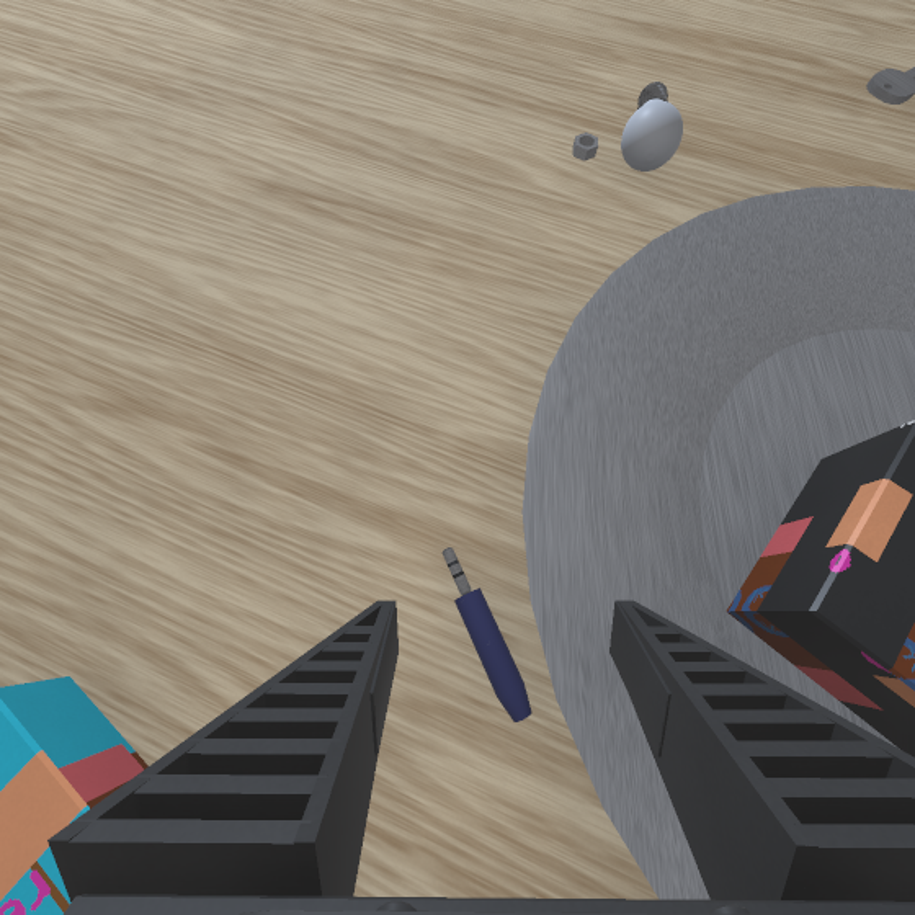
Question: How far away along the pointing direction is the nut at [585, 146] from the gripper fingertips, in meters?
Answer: 0.133 m

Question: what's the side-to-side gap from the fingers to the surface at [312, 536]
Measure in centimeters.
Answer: left by 5.6 cm

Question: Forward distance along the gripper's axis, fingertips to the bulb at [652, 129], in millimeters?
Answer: 107 mm

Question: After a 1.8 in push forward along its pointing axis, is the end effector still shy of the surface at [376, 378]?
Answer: yes

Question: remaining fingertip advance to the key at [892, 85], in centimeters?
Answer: 15.6 cm

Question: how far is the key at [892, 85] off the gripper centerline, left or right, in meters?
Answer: right by 0.192 m

